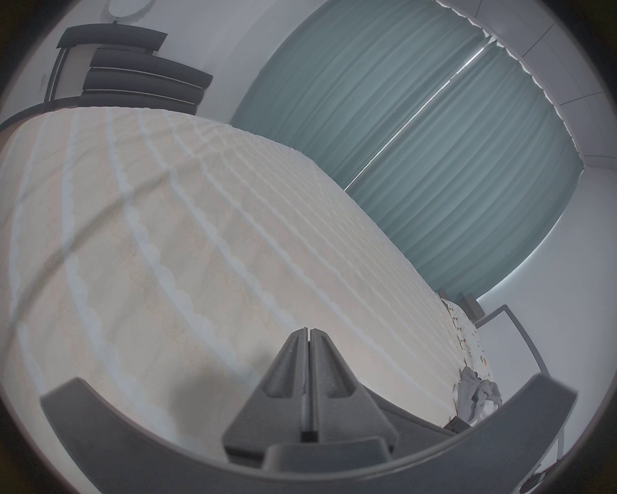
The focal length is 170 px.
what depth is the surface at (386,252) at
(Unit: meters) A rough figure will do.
0.71 m
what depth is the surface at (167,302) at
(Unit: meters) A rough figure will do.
0.11 m
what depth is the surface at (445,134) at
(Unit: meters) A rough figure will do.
0.98 m
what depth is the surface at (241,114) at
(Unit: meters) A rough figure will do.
1.63 m
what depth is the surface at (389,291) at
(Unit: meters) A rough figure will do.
0.44 m
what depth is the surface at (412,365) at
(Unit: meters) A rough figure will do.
0.28 m
